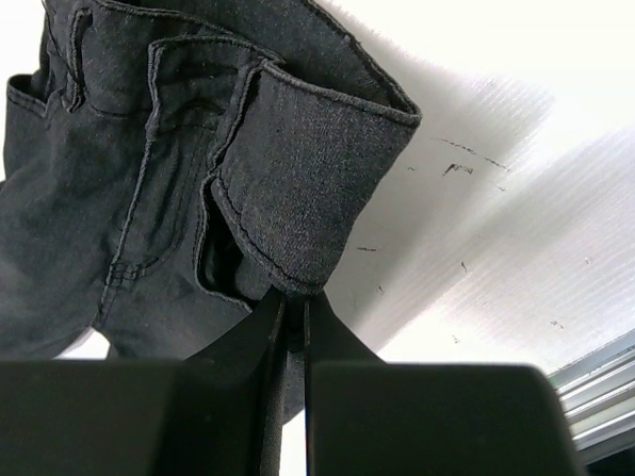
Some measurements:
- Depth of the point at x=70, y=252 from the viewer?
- about 268 millimeters
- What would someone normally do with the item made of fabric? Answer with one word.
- Wear
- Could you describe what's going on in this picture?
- A dark gripper is pinching a fold of a black garment with visible stitched seams. The fabric is bunched up over a pale surface that has some small dark marks on it. A shiny metallic strip shows in the lower right corner.
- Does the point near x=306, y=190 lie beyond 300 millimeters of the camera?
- no
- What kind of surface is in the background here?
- A white surface with dark scuff marks
